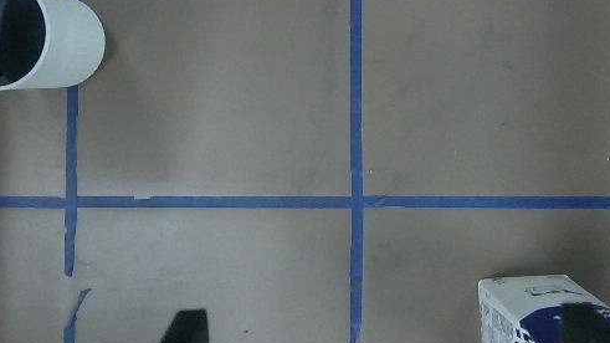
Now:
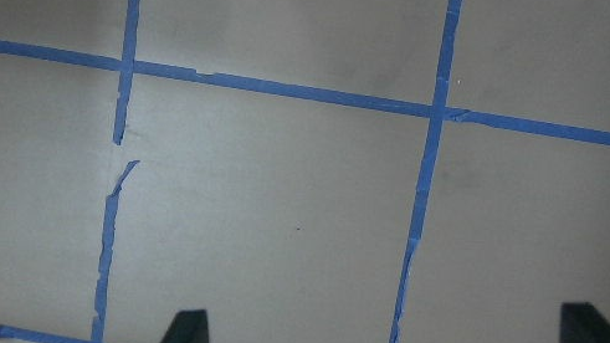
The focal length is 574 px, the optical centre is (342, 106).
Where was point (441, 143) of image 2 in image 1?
[365, 230]
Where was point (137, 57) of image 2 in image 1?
[79, 193]
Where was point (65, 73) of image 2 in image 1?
[14, 217]
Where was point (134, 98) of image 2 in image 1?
[80, 231]
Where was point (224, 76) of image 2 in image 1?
[160, 198]
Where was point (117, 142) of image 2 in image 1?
[68, 274]
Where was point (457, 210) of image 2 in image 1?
[391, 290]
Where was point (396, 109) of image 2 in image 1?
[320, 205]
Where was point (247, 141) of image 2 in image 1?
[189, 254]
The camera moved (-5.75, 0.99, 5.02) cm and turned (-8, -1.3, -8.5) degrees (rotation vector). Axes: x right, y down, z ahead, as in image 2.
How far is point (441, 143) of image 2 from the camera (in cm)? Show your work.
Match in image 1: (365, 230)
Lens distortion: small
Without the rotation = (365, 230) rotated by (8, 1.3, 8.5) degrees = (365, 151)
Shift in x = 365 − 441 = -76 px
Pixels from centre = 365 − 342 = 23 px
Depth = (focal length × move right − pixels from centre × move ahead) / shift = (574 × (-5.75) − 23 × 5.02) / (-76) = (-3300.5 − 115.46) / (-76) = -3415.96 / (-76) = 44.9 cm
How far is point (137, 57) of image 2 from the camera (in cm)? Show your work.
Match in image 1: (79, 193)
Lens distortion: small
Without the rotation = (79, 193) rotated by (8, 1.3, 8.5) degrees = (92, 74)
Shift in x = 92 − 137 = -45 px
Pixels from centre = 92 − 342 = -250 px
Depth = (focal length × move right − pixels from centre × move ahead) / shift = (574 × (-5.75) − (-250) × 5.02) / (-45) = (-3300.5 − (-1255)) / (-45) = -2045.5 / (-45) = 45.5 cm
